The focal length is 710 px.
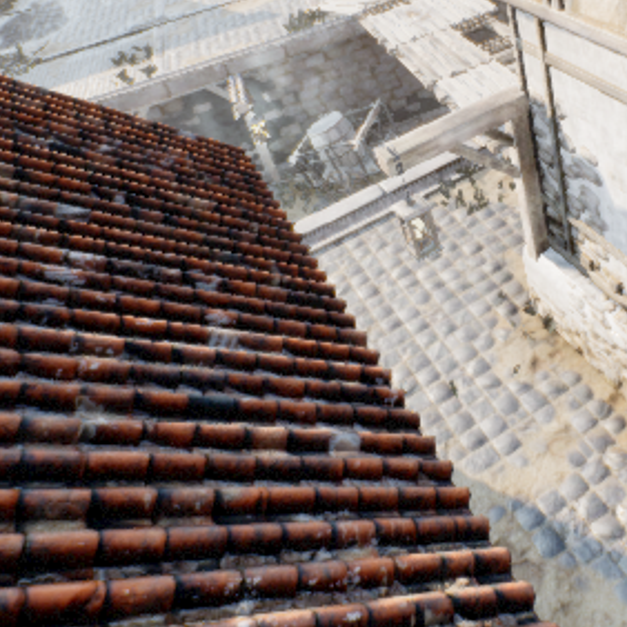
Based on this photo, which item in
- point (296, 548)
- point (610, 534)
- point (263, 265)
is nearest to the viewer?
point (296, 548)

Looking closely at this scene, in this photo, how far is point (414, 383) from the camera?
26.9ft

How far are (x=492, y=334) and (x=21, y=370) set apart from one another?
5955mm

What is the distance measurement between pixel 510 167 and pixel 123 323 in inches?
169

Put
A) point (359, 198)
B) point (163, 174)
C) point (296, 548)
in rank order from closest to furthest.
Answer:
point (296, 548)
point (163, 174)
point (359, 198)

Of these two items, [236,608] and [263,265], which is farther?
[263,265]

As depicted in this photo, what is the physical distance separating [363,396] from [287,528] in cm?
119

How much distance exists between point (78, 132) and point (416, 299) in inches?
189

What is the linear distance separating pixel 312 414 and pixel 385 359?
489 cm

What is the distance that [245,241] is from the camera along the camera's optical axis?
5269mm

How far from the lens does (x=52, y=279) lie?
3.92 metres

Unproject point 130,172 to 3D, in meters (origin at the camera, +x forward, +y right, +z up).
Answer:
(5.34, -1.27, 1.05)

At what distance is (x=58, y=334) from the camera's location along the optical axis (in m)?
3.51

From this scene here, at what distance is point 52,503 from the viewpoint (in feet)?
9.07

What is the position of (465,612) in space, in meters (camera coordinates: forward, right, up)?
(3.09, 0.64, -1.17)

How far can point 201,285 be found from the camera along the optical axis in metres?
4.47

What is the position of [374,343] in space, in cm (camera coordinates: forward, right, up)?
(883, 79, -31)

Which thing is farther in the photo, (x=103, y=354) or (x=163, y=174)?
(x=163, y=174)

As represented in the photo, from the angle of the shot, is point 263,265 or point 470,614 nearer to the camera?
point 470,614

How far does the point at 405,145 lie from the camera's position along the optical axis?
6.13m

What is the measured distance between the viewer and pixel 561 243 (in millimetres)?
7188

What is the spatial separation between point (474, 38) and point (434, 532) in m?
16.1

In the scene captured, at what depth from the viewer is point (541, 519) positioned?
666 centimetres
